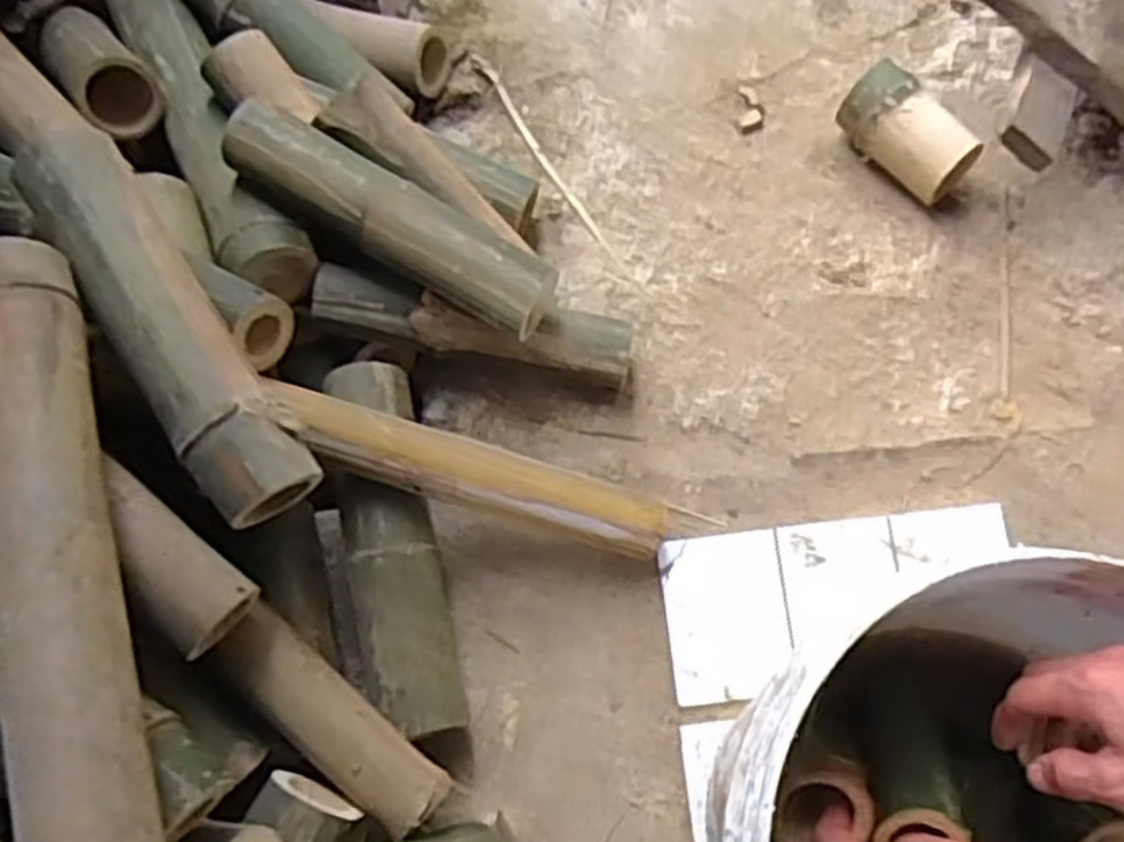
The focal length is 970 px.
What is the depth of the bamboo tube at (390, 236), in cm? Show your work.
Opposite edges: (226, 123), (549, 313)
Actual size: about 29.8 cm
Apparent size = sqrt((549 - 226)^2 + (313 - 123)^2) = 375 px
Depth = focal length * actual size / apparent size = 970 * 29.8 / 375 = 77.1 cm
